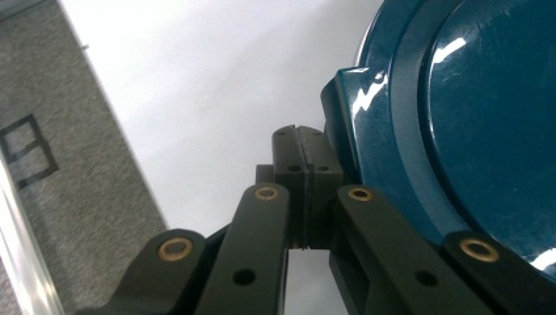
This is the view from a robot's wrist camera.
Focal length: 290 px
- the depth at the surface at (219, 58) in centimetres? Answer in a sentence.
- The distance from the camera to the surface at (219, 58) is 16.1 centimeters.
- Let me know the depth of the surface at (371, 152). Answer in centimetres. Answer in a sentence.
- The distance from the camera to the surface at (371, 152) comes out to 9.1 centimeters.
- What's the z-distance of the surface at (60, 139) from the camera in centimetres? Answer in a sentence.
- The picture puts the surface at (60, 139) at a depth of 84.1 centimeters.
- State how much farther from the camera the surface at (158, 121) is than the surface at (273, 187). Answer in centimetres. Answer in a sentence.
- Along the optical axis, the surface at (158, 121) is offset behind the surface at (273, 187) by 7.3 centimeters.
